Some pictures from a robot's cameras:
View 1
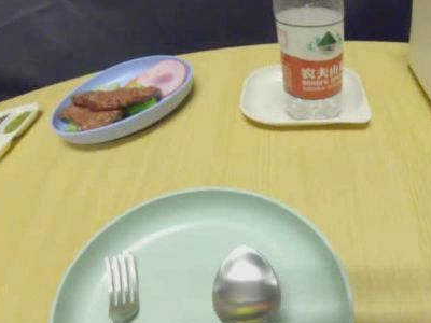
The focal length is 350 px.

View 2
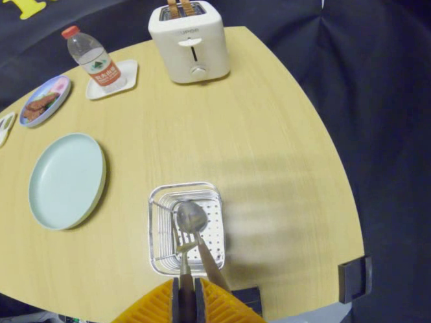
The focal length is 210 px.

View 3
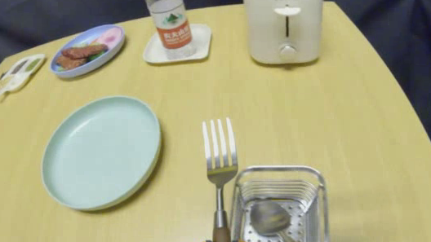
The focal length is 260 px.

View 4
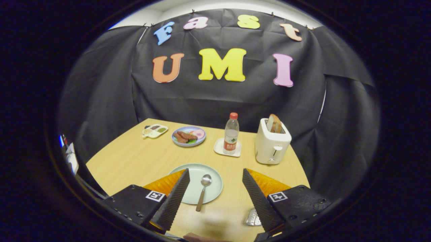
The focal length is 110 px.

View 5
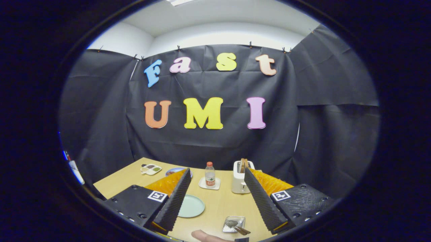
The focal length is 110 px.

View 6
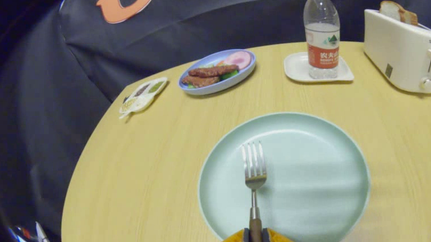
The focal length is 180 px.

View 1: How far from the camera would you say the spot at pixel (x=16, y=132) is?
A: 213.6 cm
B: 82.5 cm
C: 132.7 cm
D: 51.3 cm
D: 51.3 cm

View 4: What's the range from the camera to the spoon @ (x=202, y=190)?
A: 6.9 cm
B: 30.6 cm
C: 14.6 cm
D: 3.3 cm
B: 30.6 cm

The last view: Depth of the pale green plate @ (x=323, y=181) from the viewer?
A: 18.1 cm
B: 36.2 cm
A: 18.1 cm

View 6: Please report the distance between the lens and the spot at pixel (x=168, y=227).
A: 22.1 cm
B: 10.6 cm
A: 22.1 cm

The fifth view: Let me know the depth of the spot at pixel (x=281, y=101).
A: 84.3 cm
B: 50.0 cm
A: 84.3 cm

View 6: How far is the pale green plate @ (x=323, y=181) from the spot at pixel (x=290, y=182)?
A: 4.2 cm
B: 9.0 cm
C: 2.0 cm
A: 4.2 cm

